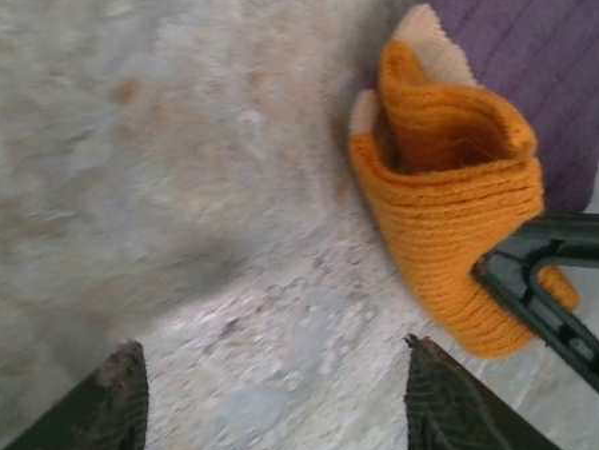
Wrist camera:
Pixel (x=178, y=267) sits 104 millimetres from the camera.
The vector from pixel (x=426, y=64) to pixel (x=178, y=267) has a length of 71 millimetres.
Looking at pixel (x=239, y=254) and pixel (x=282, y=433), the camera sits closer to pixel (x=239, y=254).
